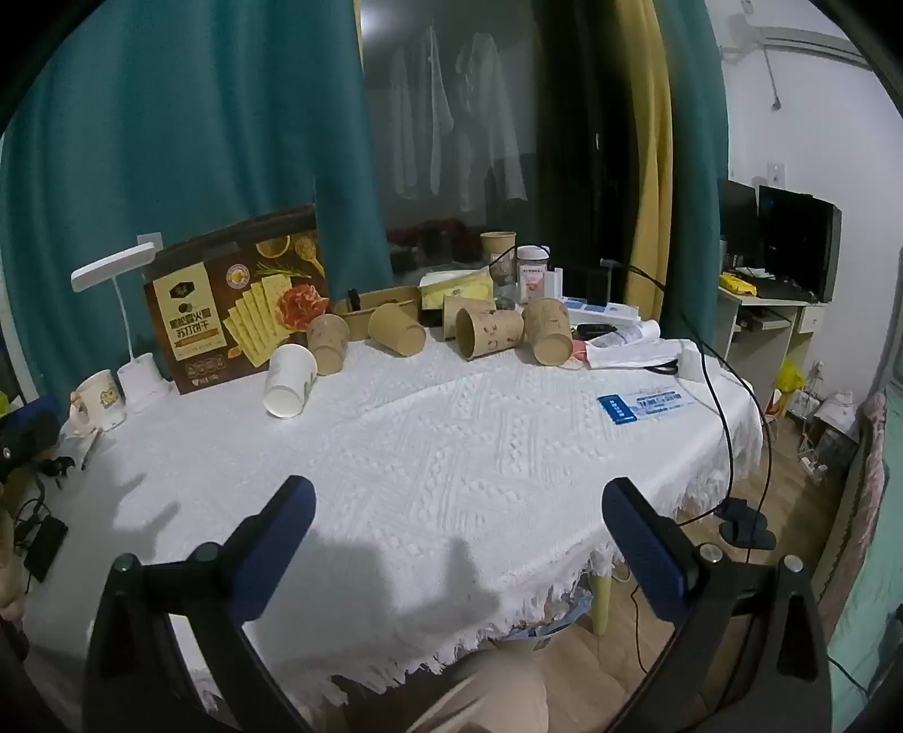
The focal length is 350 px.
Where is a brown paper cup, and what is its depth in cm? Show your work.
Location: (393, 329)
Endpoints: (388, 347), (407, 313)
Span in pixels = sqrt((407 - 388)**2 + (347 - 313)**2) = 39 px
Physical span ~ 6.1 cm
Depth = focal length * physical span / span in pixels = 350 * 6.1 / 39 = 54.7 cm
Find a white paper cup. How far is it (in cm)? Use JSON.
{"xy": [293, 365], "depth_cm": 42.3}
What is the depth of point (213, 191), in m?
0.466
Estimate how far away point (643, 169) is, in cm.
74.1
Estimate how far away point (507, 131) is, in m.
1.182
